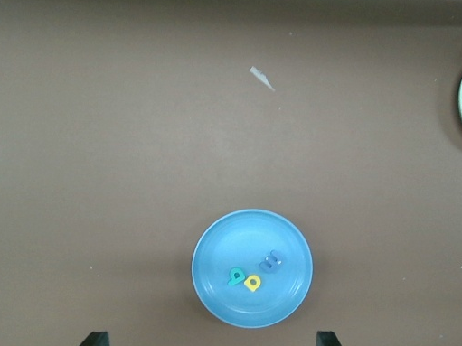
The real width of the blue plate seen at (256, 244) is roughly 19.7 cm.
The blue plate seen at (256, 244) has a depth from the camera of 59.0 cm.
